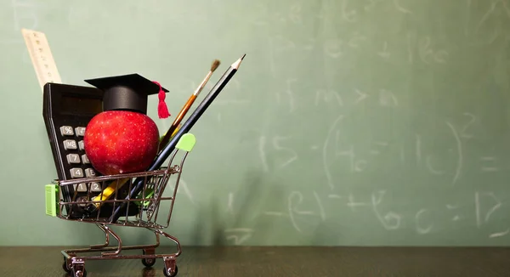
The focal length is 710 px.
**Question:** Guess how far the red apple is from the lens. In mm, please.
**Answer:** 629 millimeters.

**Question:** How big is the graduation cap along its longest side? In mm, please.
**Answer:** 76 millimeters.

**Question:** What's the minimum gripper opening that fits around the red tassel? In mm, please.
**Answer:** 8 millimeters.

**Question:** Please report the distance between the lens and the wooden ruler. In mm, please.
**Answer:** 703 millimeters.

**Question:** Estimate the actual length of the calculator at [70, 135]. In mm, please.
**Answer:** 123 millimeters.

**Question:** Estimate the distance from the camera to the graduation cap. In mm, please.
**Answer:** 651 millimeters.

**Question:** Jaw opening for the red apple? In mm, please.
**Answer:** 66 millimeters.

